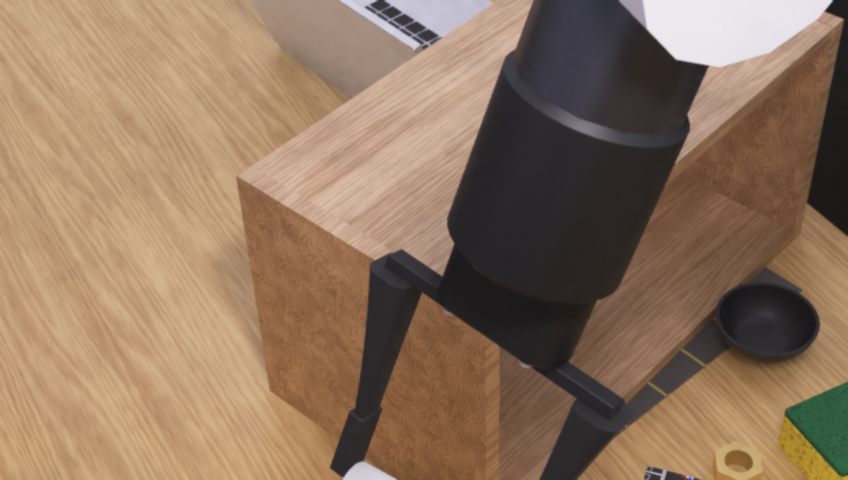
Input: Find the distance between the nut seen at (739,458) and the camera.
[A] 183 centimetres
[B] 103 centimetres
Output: [B] 103 centimetres
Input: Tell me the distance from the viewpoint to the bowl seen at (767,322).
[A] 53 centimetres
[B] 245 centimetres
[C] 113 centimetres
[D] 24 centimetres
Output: [C] 113 centimetres
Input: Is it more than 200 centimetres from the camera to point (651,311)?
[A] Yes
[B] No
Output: [B] No
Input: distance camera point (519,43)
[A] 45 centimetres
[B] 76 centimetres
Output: [A] 45 centimetres
